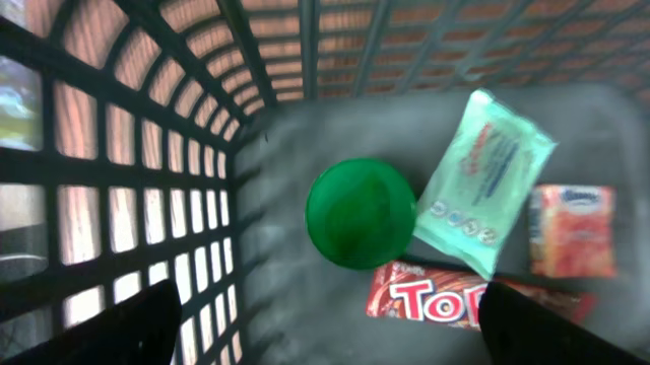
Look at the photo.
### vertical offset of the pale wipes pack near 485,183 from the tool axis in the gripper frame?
Down by 0.04 m.

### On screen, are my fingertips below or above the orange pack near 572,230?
Below.

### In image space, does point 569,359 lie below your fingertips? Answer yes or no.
Yes.

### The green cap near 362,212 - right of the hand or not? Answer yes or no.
Yes.

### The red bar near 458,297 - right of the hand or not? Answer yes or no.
Yes.

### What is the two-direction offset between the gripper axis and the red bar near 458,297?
Right by 0.10 m and down by 0.12 m.

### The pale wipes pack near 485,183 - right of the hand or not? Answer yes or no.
Yes.

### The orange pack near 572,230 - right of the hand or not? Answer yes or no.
Yes.

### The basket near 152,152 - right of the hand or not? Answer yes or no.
No.

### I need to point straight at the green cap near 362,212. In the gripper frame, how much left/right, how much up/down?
Right by 0.02 m and down by 0.03 m.

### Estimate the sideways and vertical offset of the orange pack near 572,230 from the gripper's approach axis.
Right by 0.19 m and down by 0.07 m.

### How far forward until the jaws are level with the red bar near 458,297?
0.12 m.

